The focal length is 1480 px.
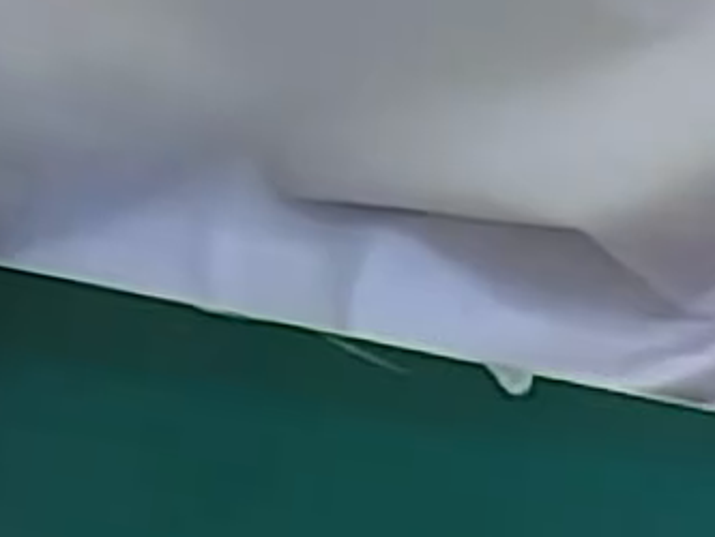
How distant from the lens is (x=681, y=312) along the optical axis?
0.449 m

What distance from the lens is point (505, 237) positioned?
17.49 inches

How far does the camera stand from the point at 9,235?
45.8 cm

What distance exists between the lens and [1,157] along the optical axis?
424 mm

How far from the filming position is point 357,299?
437mm

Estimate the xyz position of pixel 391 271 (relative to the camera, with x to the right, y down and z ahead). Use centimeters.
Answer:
(1.0, 0.1, 43.6)

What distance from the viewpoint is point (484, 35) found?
13.91 inches

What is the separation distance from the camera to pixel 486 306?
0.443 m

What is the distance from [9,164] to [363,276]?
0.344ft

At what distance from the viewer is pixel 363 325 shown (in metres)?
0.436

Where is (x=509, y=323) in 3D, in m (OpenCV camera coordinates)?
(0.046, 0.017, 0.445)

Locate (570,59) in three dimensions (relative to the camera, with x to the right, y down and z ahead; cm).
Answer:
(5.1, -5.1, 35.4)

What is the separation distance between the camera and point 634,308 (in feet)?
1.472
